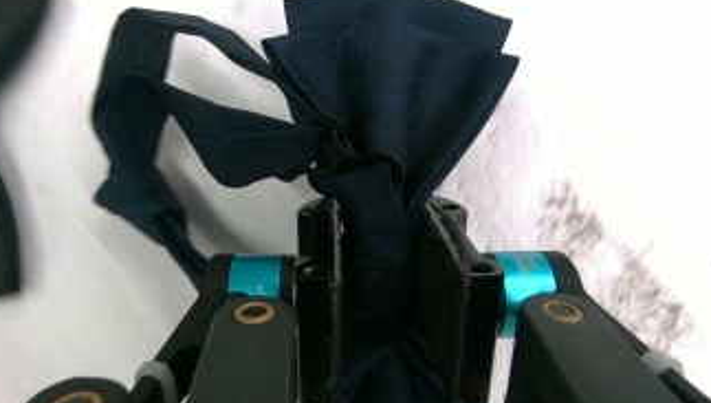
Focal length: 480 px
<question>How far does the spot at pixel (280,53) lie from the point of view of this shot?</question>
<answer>105 mm</answer>
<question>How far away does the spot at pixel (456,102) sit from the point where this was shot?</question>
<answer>108 mm</answer>
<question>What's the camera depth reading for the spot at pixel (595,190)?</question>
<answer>135 mm</answer>
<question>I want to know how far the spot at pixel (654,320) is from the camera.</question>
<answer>130 mm</answer>
